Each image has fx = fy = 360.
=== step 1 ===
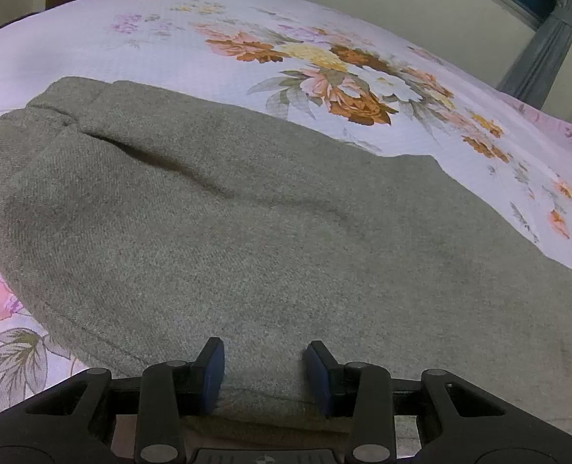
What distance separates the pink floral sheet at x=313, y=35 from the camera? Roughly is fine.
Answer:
Estimated at 622 mm.
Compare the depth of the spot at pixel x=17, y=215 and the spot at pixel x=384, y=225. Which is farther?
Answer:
The spot at pixel x=384, y=225, it's more distant.
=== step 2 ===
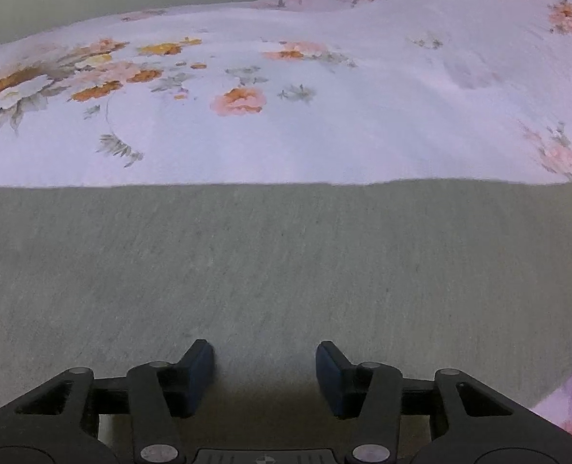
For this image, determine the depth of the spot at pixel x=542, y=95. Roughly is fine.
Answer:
It's about 408 mm away.
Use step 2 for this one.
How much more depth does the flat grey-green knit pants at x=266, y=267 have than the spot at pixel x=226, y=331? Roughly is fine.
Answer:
29 mm behind.
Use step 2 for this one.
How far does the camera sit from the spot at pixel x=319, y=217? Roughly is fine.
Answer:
It's about 220 mm away.
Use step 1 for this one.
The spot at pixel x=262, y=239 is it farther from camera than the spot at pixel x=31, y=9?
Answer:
nope
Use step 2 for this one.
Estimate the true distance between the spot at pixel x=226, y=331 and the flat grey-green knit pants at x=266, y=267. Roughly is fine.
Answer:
They're about 43 mm apart.
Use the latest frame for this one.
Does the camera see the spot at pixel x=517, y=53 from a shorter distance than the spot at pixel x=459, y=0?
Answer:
yep
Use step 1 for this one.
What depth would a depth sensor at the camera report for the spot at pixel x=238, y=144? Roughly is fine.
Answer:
Looks like 221 mm.
